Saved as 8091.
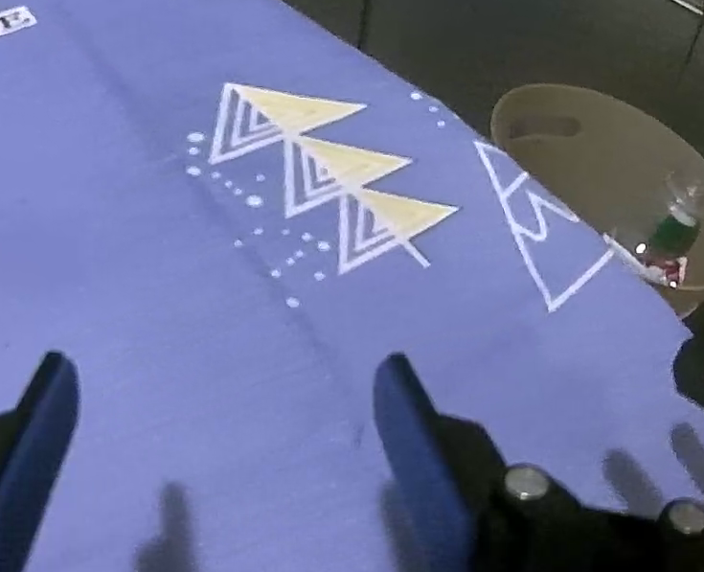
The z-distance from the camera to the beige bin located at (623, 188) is 473 millimeters.
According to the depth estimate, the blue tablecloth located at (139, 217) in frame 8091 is 241 millimeters from the camera.
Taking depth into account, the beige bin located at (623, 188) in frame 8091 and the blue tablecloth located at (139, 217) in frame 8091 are 407 millimeters apart.
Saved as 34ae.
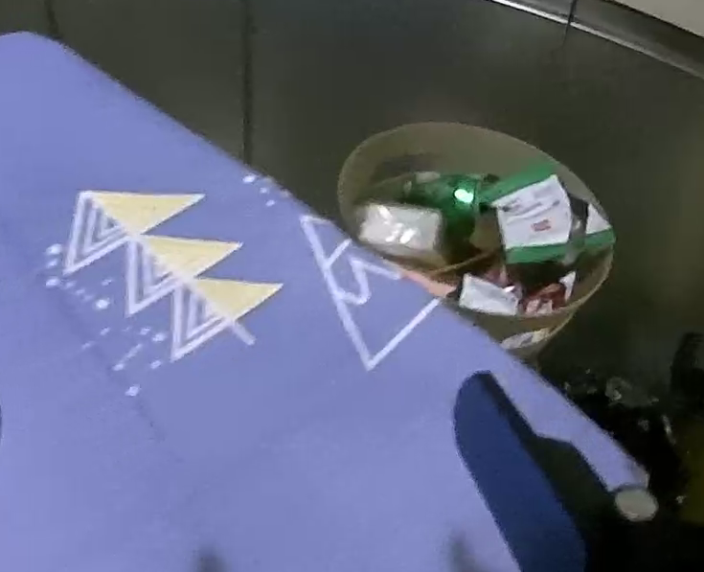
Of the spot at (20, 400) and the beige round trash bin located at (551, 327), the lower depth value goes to the spot at (20, 400).
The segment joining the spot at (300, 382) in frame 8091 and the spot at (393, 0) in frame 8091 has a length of 577 millimeters.
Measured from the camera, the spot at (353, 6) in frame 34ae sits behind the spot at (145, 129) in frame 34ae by 221 millimeters.
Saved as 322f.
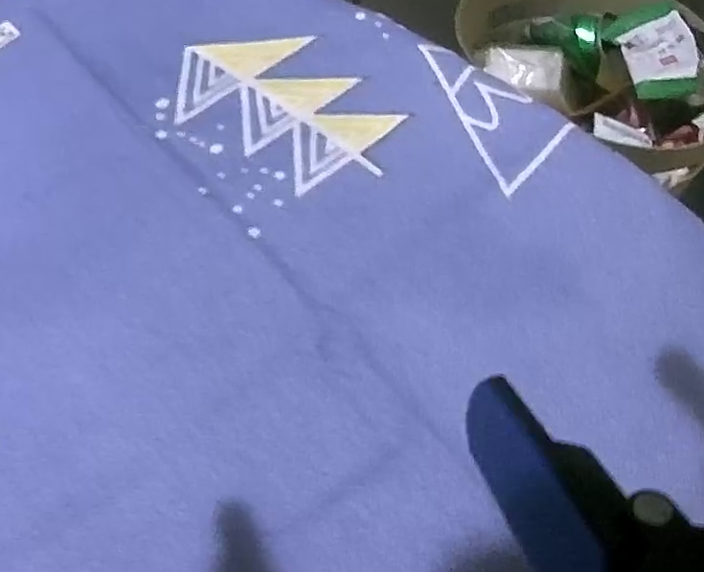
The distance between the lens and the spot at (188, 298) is 238 millimeters.
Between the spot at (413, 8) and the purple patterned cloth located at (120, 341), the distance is 615 millimeters.
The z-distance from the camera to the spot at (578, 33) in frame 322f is 370 millimeters.
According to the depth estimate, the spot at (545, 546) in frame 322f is 82 millimeters from the camera.
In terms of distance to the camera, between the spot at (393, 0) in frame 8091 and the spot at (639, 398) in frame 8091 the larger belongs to the spot at (393, 0) in frame 8091.
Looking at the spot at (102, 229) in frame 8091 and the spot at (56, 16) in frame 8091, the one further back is the spot at (56, 16) in frame 8091.
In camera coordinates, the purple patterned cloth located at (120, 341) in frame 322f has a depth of 228 millimeters.
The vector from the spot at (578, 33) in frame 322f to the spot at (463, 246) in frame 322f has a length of 232 millimeters.
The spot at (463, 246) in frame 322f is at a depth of 246 millimeters.
